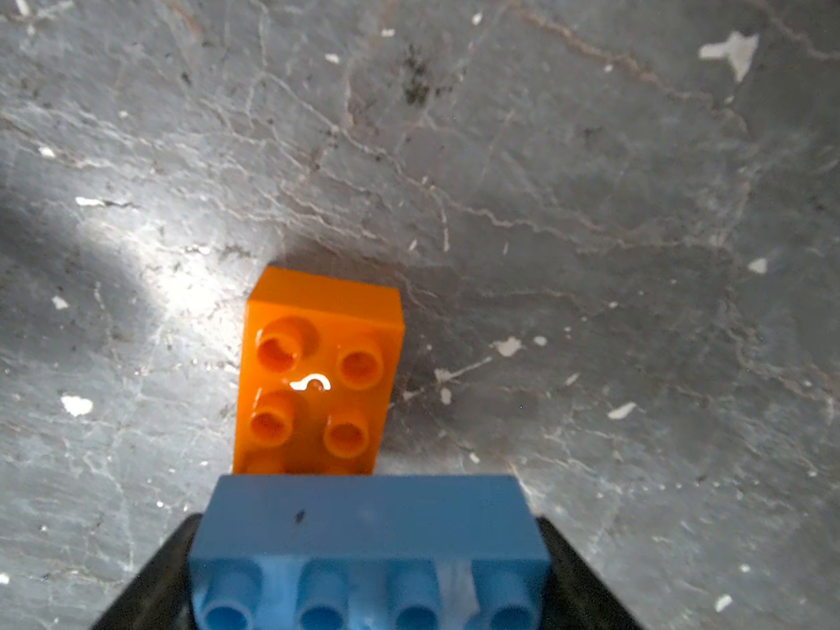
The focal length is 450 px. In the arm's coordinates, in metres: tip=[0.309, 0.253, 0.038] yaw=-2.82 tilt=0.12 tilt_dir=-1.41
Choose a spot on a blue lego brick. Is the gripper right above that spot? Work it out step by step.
Blue lego brick: pixel (368, 567)
Spot straight below the gripper: (377, 538)
Gap right in the picture ~ -0.001 m
Gap up in the picture ~ 0.013 m, after correcting for the viewing angle (in raw pixels, the point is below the landing spot)
Picture right, in the arm's axes = (cos(yaw), sin(yaw)) = (cos(-2.82), sin(-2.82)) = (-0.949, -0.316)
Picture up, in the arm's axes = (-sin(yaw), cos(yaw)) = (0.316, -0.949)
Move = gap right * picture right + gap up * picture up = -0.001 * (-0.949, -0.316) + 0.013 * (0.316, -0.949) = (0.005, -0.012) m
Target = tip + move = (0.309, 0.253) + (0.005, -0.012) = (0.314, 0.241) m
Length of the move = sqrt(0.005**2 + (-0.012)**2) = 0.013 m
Lined up (within 0.02 m)? 0.013 < 0.02, so yes
